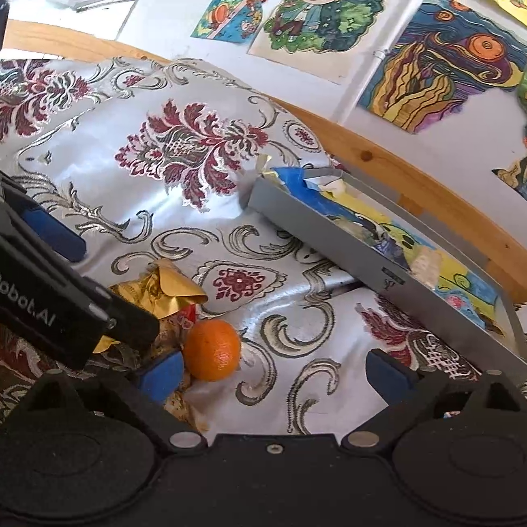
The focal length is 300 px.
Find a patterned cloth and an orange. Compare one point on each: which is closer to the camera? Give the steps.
Patterned cloth: pixel (142, 154), depth ≈ 27.8 cm
Orange: pixel (211, 346), depth ≈ 16.9 cm
Comparison: 16.9 < 27.8
Closer to the camera: orange
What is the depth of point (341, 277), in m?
0.278
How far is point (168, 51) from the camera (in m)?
0.695
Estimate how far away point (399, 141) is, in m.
0.503
